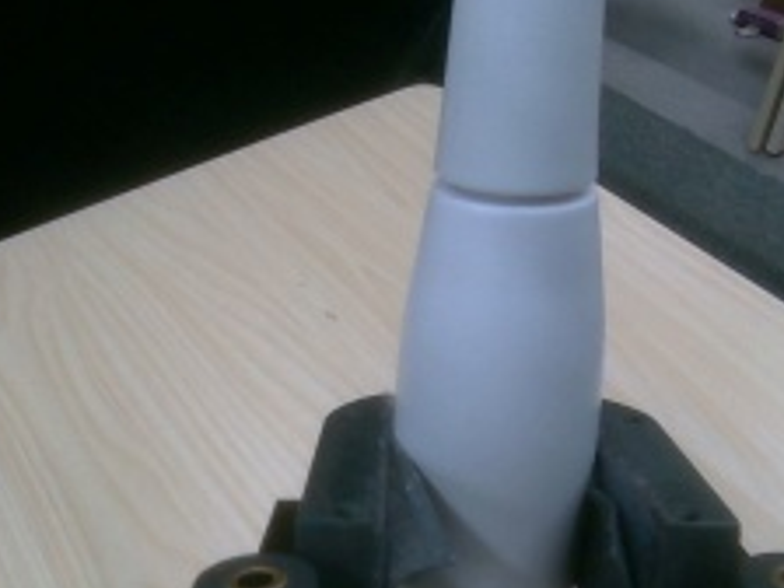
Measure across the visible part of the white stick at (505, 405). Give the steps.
Real size ≈ 2.3 cm
Endpoints: (397, 404), (596, 407)
Size in pixels = √((596 - 397)² + (407 - 404)²) = 199 px
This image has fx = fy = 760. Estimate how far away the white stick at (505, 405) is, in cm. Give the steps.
Distance = focal length · real size / size in pixels = 760 · 2.3 / 199 = 8.8 cm
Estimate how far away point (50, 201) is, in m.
0.579
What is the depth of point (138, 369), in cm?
39.4
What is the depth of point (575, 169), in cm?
7.7
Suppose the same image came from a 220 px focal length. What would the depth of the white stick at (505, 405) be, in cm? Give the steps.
Distance = focal length · real size / size in pixels = 220 · 2.3 / 199 = 2.5 cm
